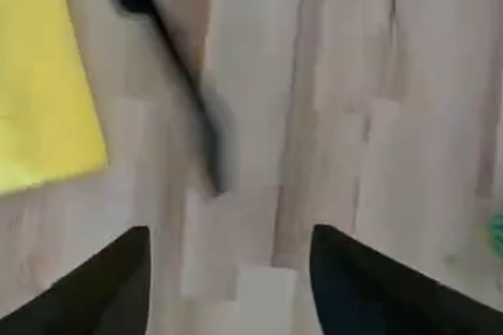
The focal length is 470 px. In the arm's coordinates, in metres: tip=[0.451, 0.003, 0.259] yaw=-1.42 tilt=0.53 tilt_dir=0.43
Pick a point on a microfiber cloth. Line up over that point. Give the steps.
Microfiber cloth: pixel (18, 126)
Spot straight below the gripper: (256, 244)
Error right in the image ≈ -0.186 m
Error up in the image ≈ 0.091 m
Image right, in the arm's axes = (cos(yaw), sin(yaw)) = (cos(-1.42), sin(-1.42)) = (0.150, -0.989)
Image up, in the arm's axes = (-sin(yaw), cos(yaw)) = (0.989, 0.150)
Move = error right × image right + error up × image up = -0.186 × (0.150, -0.989) + 0.091 × (0.989, 0.150) = (0.062, 0.198) m
Goal = tip + move = (0.451, 0.003) + (0.062, 0.198) = (0.513, 0.201) m
Distance to move = √(0.062² + 0.198²) = 0.207 m
Lined up already (within 0.02 m)? 0.207 ≥ 0.02, so no
